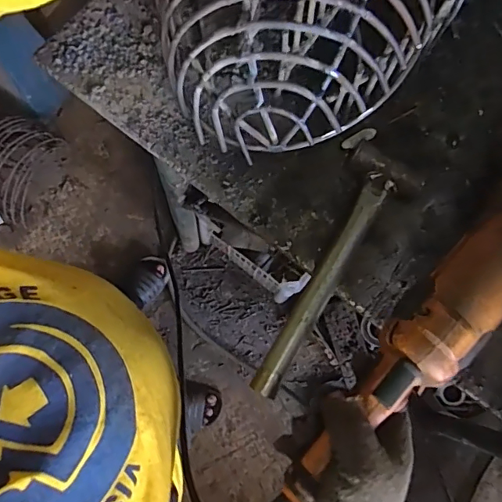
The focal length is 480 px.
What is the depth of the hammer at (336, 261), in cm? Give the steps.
Opposite edges: (406, 167), (251, 388)
True size across the line of sight ≈ 24.0 cm
Apparent size = √((406 - 251)² + (388 - 167)²) = 270 px
Depth = focal length × true size / apparent size = 480 × 24.0 / 270 = 42.7 cm
